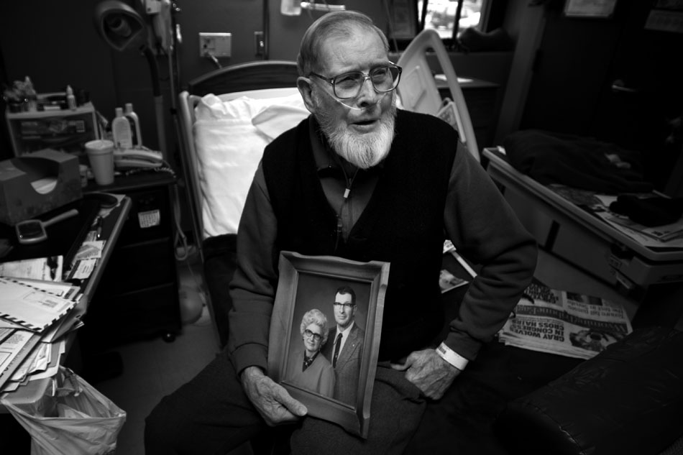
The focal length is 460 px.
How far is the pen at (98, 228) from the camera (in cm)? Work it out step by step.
Edges: (98, 215), (97, 240)
Real span across the line of sight ~ 8.1 cm
Apparent span = sqrt((98 - 97)**2 + (240 - 215)**2) = 25 px
Distance from the camera = focal length * real span / apparent span = 460 * 8.1 / 25 = 149.0 cm
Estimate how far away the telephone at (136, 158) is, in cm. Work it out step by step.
Edges: (114, 158), (163, 158)
Real span across the line of sight ~ 19.9 cm
Apparent span = 163 - 114 = 49 px
Distance from the camera = focal length * real span / apparent span = 460 * 19.9 / 49 = 186.8 cm
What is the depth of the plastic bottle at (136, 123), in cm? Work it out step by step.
Edges: (126, 103), (142, 145)
Real span across the line of sight ~ 18.6 cm
Apparent span = sqrt((142 - 126)**2 + (145 - 103)**2) = 45 px
Distance from the camera = focal length * real span / apparent span = 460 * 18.6 / 45 = 190.1 cm
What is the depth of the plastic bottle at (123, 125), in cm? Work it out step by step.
Edges: (118, 107), (124, 149)
Real span across the line of sight ~ 17.2 cm
Apparent span = sqrt((124 - 118)**2 + (149 - 107)**2) = 42 px
Distance from the camera = focal length * real span / apparent span = 460 * 17.2 / 42 = 188.4 cm
